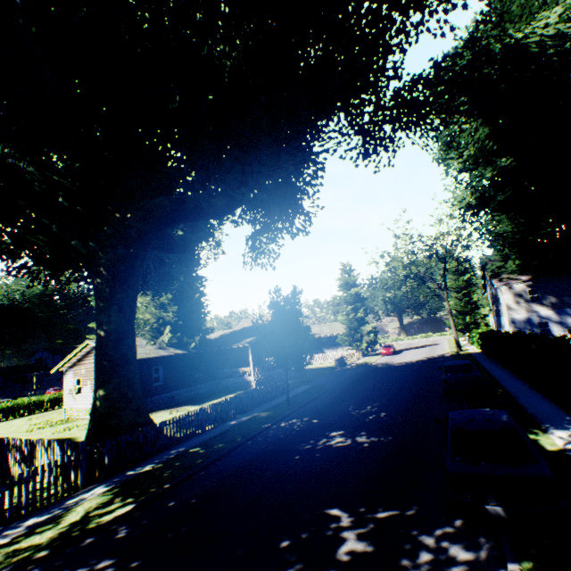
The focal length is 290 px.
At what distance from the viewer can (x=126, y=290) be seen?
13984mm

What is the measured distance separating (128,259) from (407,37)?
17420 mm

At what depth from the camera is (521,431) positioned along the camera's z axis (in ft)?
20.1

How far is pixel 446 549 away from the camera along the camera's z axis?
5203mm

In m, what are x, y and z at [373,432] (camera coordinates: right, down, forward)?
(3.59, 5.99, 11.65)

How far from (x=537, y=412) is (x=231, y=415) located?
14760mm

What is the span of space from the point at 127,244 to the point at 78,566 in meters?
11.9

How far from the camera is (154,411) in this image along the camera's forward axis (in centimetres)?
2333

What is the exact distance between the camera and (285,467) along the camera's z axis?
9562mm

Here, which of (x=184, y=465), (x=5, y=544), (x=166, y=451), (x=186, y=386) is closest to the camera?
(x=5, y=544)

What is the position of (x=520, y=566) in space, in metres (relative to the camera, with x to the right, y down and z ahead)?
(3.71, 4.44, 4.50)

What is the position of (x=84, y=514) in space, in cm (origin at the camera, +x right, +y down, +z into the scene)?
(-571, 649, 810)

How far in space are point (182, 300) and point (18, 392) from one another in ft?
183

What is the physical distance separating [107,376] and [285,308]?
36.1 feet

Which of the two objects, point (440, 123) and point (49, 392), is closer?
point (440, 123)

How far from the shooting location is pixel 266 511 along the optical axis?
7.14m

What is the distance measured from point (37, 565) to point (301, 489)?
6.18 meters

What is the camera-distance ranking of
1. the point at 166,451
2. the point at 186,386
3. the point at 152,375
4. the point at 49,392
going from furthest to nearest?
the point at 49,392, the point at 186,386, the point at 152,375, the point at 166,451

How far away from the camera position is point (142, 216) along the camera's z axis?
1452cm

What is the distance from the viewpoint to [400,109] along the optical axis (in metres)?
15.7

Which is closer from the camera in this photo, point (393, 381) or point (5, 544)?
point (5, 544)

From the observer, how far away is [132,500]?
849 cm

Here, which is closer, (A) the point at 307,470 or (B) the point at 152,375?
(A) the point at 307,470
